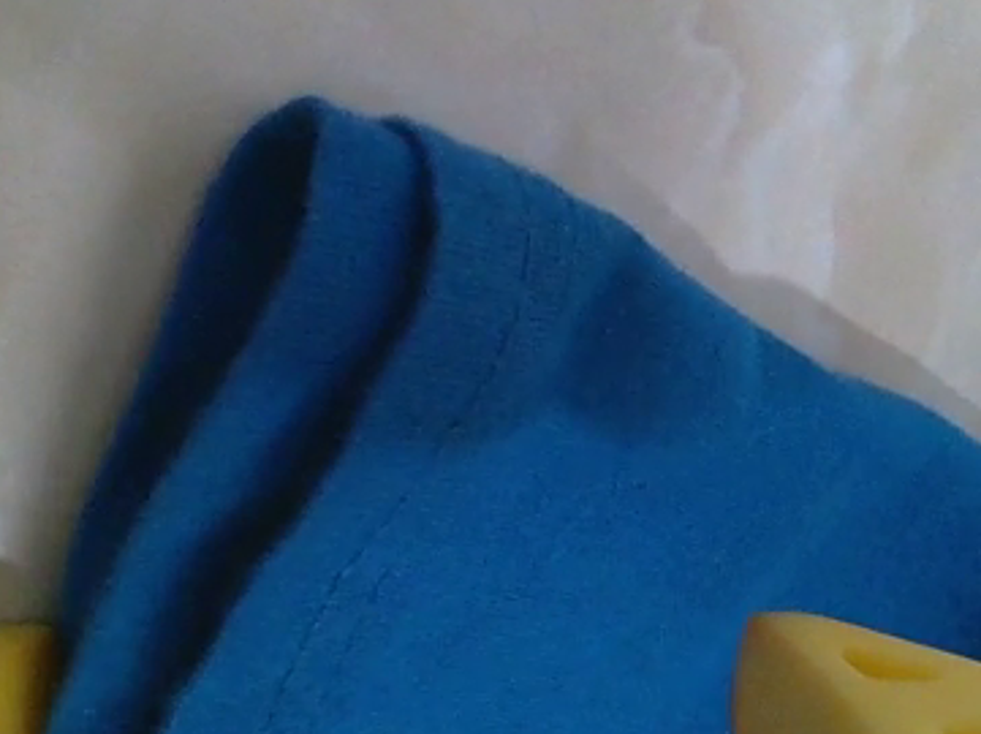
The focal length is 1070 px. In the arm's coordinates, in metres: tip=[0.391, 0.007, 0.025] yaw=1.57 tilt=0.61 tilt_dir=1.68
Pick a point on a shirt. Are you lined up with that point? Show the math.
Shirt: pixel (482, 507)
Where the gripper would land if it went straight down: (333, 604)
Offset right in the picture ≈ 0.017 m
Offset up in the picture ≈ 0.005 m
Picture right, in the arm's axes = (cos(yaw), sin(yaw)) = (cos(1.57), sin(1.57)) = (0.001, 1.000)
Picture up, in the arm's axes = (-sin(yaw), cos(yaw)) = (-1.000, 0.001)
Move = offset right * picture right + offset up * picture up = 0.017 * (0.001, 1.000) + 0.005 * (-1.000, 0.001) = (-0.005, 0.017) m
Target = tip + move = (0.391, 0.007) + (-0.005, 0.017) = (0.386, 0.024) m
Distance to move = sqrt((-0.005)^2 + 0.017^2) = 0.018 m
Lined up (within 0.02 m)? 0.018 < 0.02, so yes
